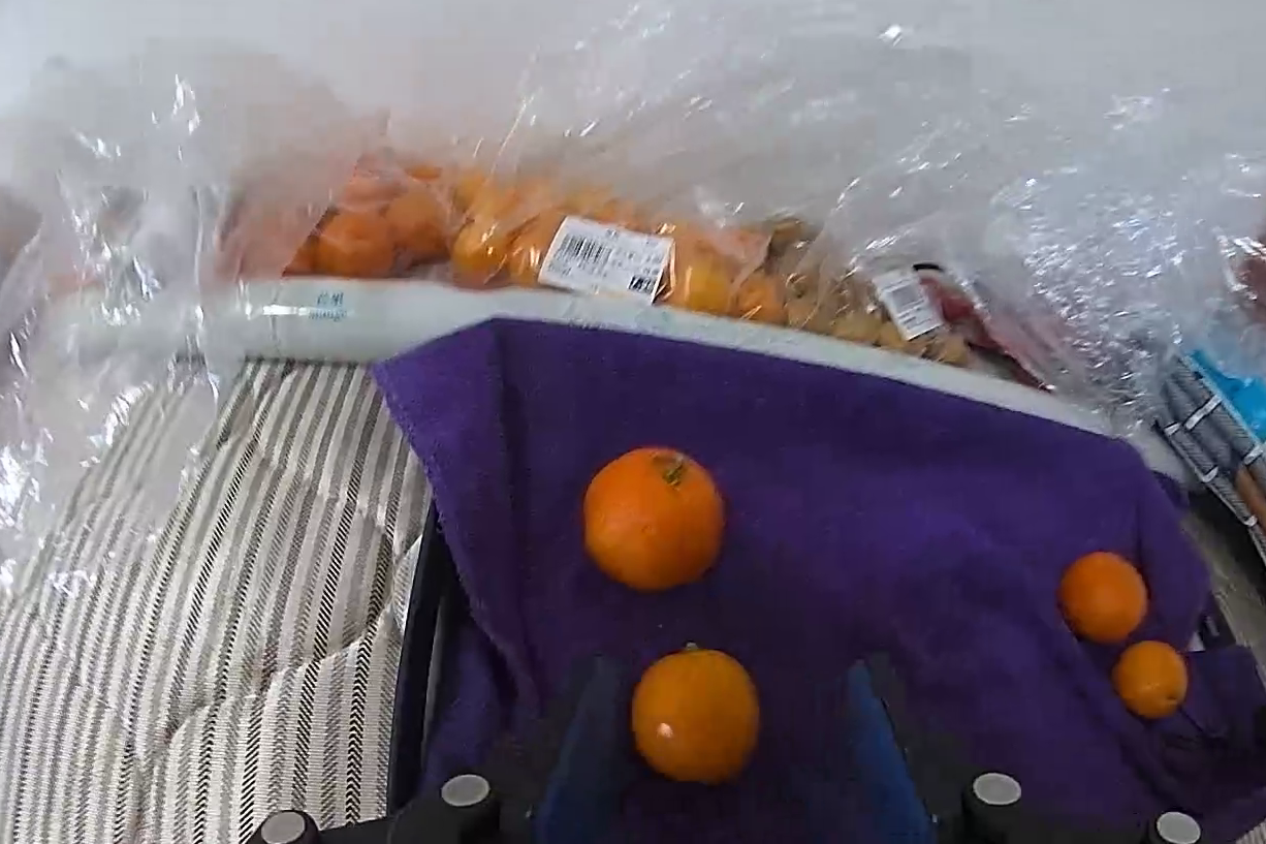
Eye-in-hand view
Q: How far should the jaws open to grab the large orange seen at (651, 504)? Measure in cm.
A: About 4.1 cm.
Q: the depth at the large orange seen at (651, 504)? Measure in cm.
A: About 17.6 cm.
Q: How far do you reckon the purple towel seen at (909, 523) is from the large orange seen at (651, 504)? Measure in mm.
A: About 116 mm.
